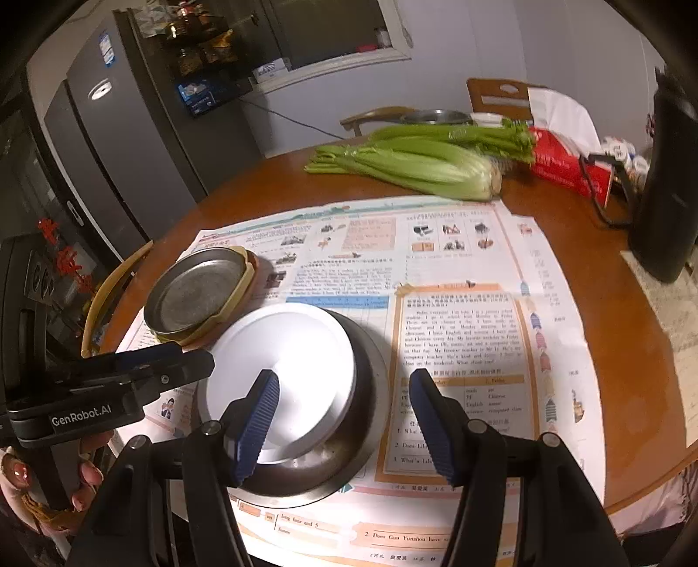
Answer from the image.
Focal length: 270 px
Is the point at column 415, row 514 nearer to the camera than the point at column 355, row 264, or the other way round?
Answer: The point at column 415, row 514 is the nearer one.
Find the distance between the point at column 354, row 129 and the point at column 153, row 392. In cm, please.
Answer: They're about 147.9 centimeters apart.
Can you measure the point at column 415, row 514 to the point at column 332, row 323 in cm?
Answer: About 13.7 centimeters apart.
